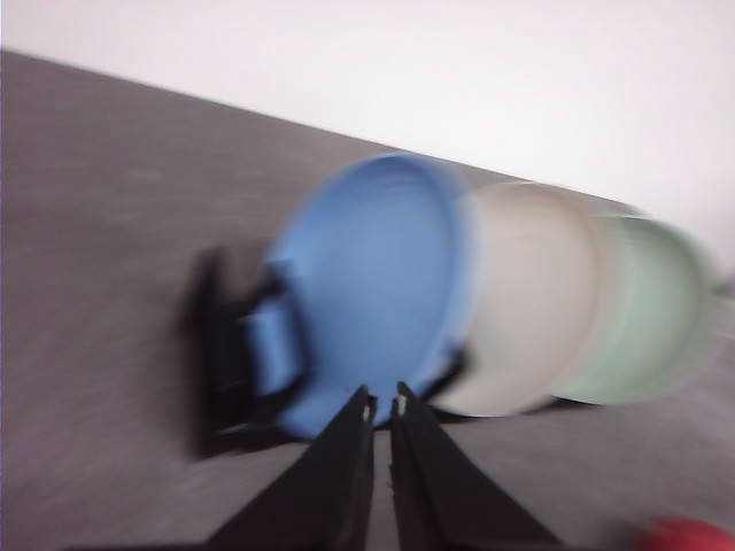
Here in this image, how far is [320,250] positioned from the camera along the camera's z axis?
1.402 feet

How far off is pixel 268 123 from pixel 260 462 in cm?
50.1

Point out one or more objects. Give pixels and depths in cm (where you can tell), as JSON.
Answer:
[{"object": "pomegranate", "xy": [687, 535]}, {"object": "white plate", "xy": [531, 300], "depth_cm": 44.7}, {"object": "blue plate", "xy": [368, 288], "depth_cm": 39.0}]

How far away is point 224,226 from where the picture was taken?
1.716 feet

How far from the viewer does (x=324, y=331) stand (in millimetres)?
408

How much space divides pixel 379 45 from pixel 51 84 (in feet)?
1.311

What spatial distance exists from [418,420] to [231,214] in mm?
476

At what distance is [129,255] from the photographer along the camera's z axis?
444 mm

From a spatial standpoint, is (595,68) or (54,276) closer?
(54,276)

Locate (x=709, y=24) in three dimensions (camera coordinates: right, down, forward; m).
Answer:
(0.537, -0.411, 0.857)

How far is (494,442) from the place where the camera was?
0.461 m

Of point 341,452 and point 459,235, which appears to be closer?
point 341,452

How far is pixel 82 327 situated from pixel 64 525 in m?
0.141

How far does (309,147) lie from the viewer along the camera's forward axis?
0.717 meters

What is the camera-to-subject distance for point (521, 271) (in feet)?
1.508

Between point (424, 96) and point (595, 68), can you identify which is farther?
point (595, 68)

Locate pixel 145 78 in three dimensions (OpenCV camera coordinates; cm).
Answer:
(-29.4, -24.4, 65.3)

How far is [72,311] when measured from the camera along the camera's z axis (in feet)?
1.252
